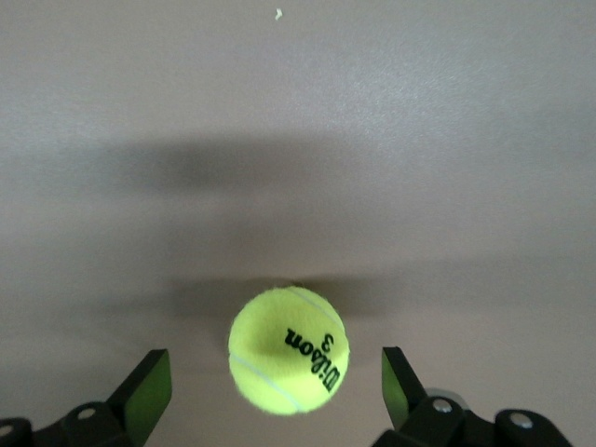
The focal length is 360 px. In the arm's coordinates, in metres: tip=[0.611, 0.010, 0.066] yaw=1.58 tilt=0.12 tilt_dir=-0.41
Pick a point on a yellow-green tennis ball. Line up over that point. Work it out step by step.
Yellow-green tennis ball: pixel (289, 346)
Spot straight below the gripper: (279, 337)
Gap right in the image ≈ 0.005 m
Gap up in the image ≈ -0.004 m
Image right, in the arm's axes = (cos(yaw), sin(yaw)) = (cos(1.58), sin(1.58)) = (-0.009, 1.000)
Image up, in the arm's axes = (-sin(yaw), cos(yaw)) = (-1.000, -0.009)
Move = gap right × image right + gap up × image up = 0.005 × (-0.009, 1.000) + (-0.004) × (-1.000, -0.009) = (0.004, 0.005) m
New position = tip + move = (0.611, 0.010) + (0.004, 0.005) = (0.615, 0.015) m
Distance to move = √(0.004² + 0.005²) = 0.006 m
Lined up before moving (within 0.02 m)? 0.006 < 0.02, so yes
